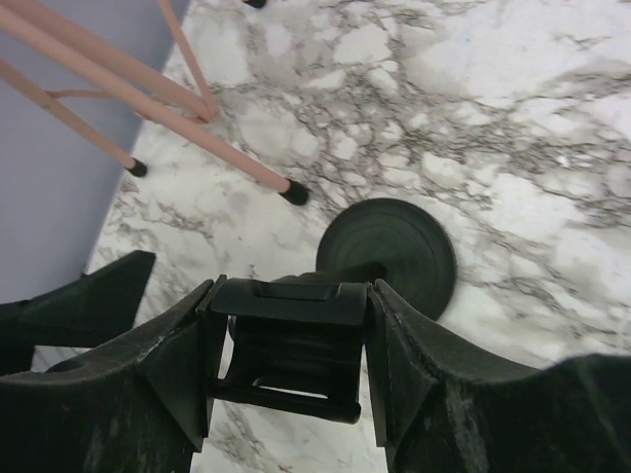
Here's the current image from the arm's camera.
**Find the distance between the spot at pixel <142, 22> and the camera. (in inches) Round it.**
Estimated at 20 inches.

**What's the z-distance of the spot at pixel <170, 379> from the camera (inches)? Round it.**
Close to 3 inches.

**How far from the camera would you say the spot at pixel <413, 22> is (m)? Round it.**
The spot at pixel <413, 22> sits about 0.35 meters away.

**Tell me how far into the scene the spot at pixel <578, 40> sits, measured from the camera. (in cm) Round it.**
Around 29 centimeters.

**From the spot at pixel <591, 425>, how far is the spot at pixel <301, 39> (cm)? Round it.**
Estimated: 43 centimeters.

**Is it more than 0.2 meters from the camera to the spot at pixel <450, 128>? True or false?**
true

